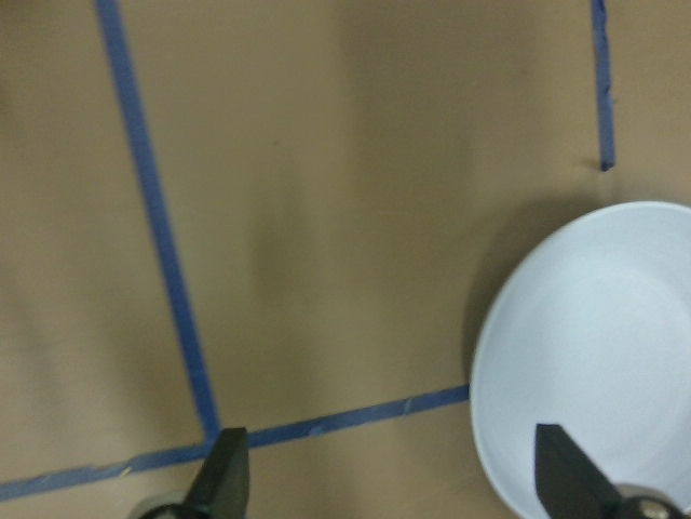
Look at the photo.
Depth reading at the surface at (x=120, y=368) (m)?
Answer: 0.263 m
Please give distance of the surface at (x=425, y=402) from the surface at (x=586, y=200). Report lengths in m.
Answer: 0.152 m
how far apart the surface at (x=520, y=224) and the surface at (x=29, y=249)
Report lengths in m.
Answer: 0.258 m
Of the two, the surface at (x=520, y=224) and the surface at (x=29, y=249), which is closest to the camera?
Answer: the surface at (x=29, y=249)
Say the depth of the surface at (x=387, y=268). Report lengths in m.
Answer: 0.281 m
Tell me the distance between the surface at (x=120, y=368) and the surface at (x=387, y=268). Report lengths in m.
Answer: 0.150 m
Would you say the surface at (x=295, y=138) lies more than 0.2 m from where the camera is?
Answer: yes
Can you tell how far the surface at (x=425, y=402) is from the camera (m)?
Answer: 0.302 m
